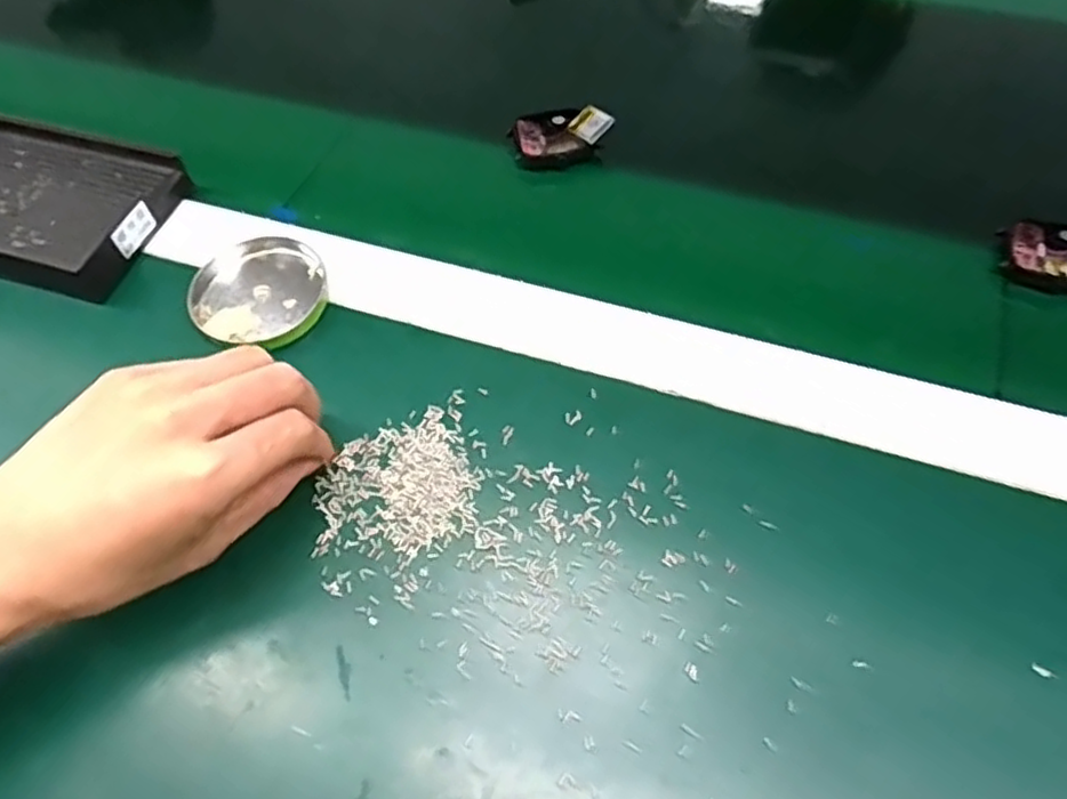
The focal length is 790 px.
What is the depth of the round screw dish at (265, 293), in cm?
39.3
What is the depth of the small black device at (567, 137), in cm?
44.6
